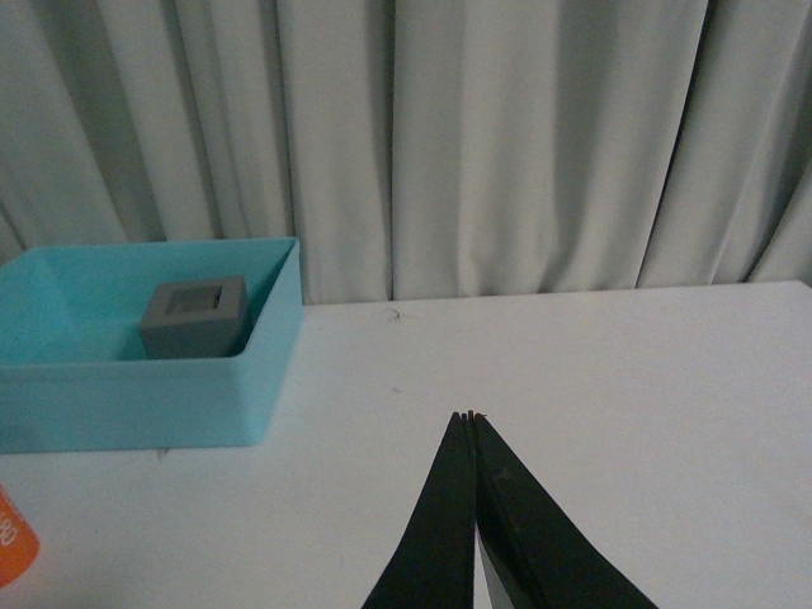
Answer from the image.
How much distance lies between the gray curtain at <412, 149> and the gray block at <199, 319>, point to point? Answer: 28.1 cm.
